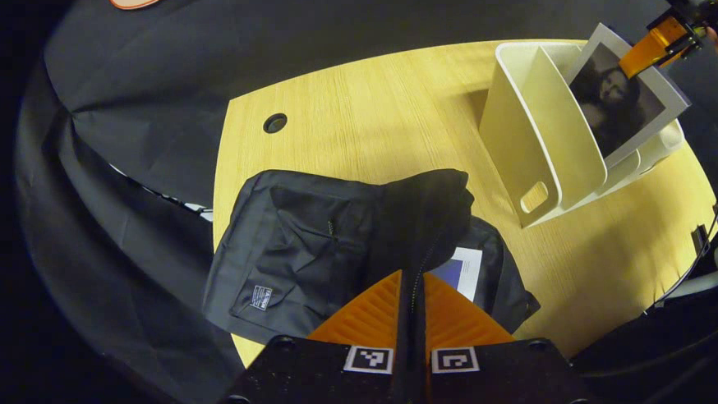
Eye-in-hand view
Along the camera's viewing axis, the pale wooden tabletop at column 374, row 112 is 493 millimeters out.
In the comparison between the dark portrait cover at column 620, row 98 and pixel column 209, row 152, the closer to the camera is the dark portrait cover at column 620, row 98.
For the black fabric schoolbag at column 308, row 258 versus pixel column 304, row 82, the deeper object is pixel column 304, row 82.
